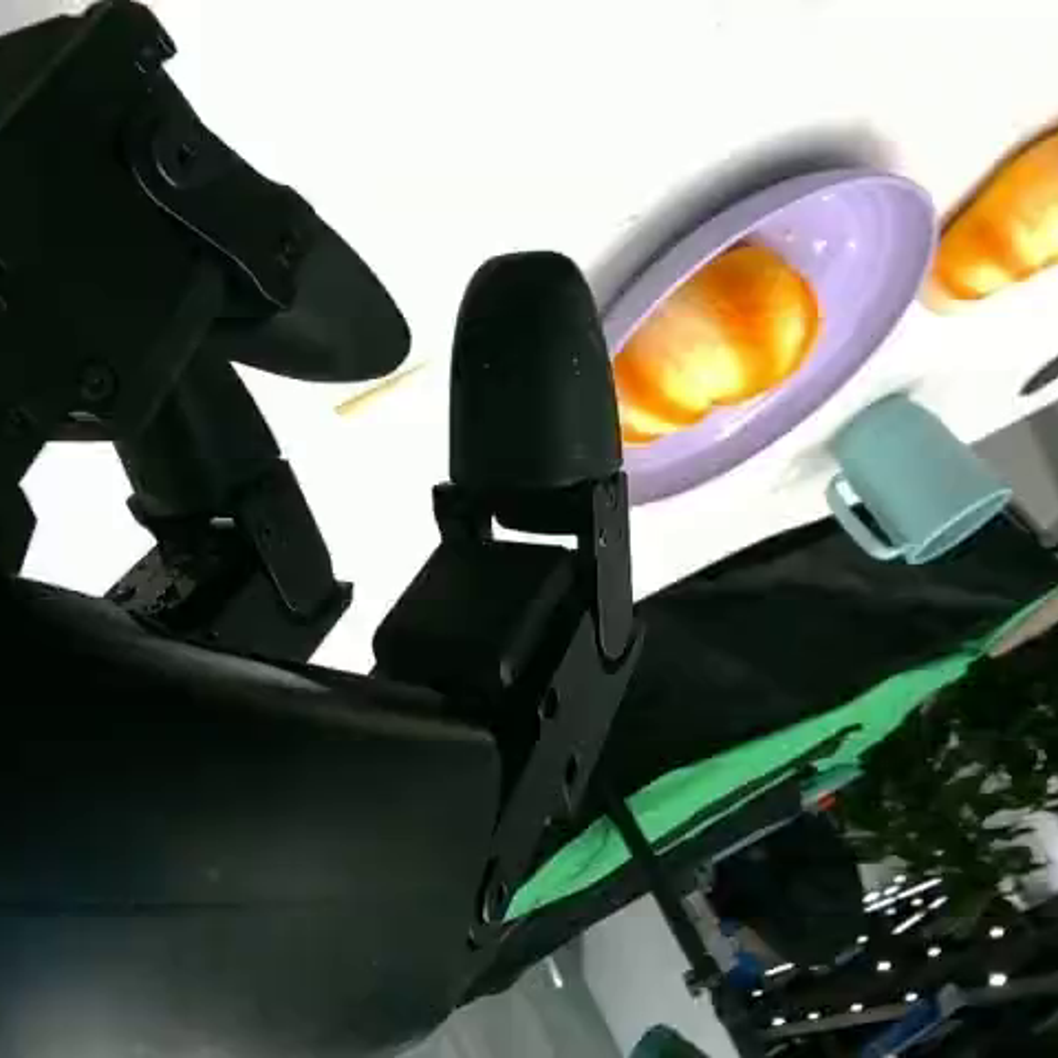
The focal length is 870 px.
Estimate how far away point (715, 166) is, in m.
0.307
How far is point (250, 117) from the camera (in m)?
0.208
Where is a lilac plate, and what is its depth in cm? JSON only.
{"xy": [849, 267], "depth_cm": 39.8}
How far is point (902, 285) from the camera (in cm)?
40.2
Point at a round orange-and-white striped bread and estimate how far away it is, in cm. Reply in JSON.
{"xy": [715, 336], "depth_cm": 33.1}
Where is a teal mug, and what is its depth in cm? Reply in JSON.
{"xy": [909, 486], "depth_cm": 54.9}
